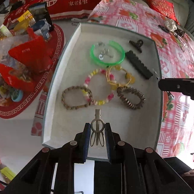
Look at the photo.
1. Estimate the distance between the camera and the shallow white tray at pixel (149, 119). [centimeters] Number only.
16.9
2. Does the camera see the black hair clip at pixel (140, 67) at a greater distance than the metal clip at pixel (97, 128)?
yes
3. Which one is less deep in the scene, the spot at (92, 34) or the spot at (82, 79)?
spot at (82, 79)
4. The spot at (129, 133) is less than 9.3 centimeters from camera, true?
no
